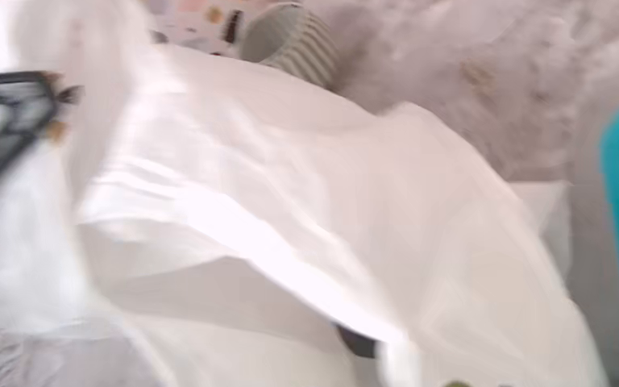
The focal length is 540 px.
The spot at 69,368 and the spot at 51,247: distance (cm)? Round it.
The distance is about 41 cm.
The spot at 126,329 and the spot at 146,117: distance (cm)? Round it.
The distance is about 8 cm.
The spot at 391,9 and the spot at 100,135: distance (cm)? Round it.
The distance is about 45 cm.
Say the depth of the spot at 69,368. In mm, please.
586 mm.
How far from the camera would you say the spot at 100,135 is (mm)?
Close to 227 mm.
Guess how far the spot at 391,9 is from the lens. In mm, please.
Around 606 mm.
